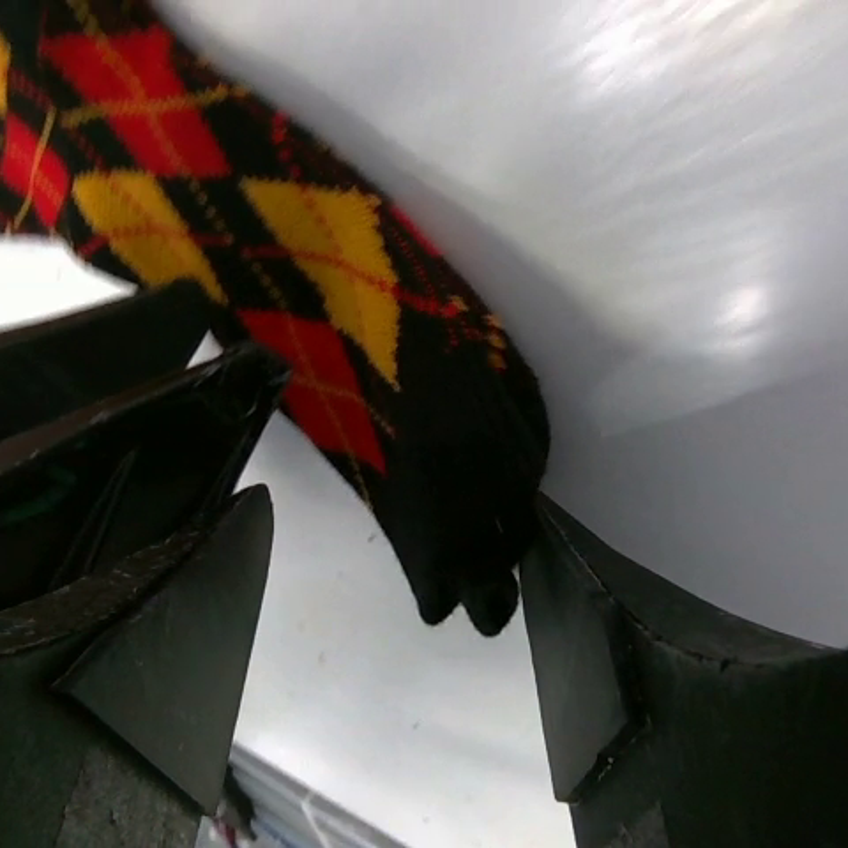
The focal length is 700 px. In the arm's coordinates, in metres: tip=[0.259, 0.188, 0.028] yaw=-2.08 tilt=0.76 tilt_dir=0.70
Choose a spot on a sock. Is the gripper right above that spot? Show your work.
Sock: at (62, 119)
Going straight down, the gripper lands at: (423, 482)
Offset right in the picture ≈ -0.131 m
Offset up in the picture ≈ 0.058 m
Picture right, in the arm's axes = (cos(yaw), sin(yaw)) = (cos(-2.08), sin(-2.08)) = (-0.487, -0.873)
Picture up, in the arm's axes = (-sin(yaw), cos(yaw)) = (0.873, -0.487)
Move = offset right · picture right + offset up · picture up = -0.131 · (-0.487, -0.873) + 0.058 · (0.873, -0.487) = (0.114, 0.086) m
New position = tip + move = (0.259, 0.188) + (0.114, 0.086) = (0.373, 0.274) m
Length of the move = √(0.114² + 0.086²) = 0.143 m
Lined up (within 0.02 m)? 0.143 ≥ 0.02, so no
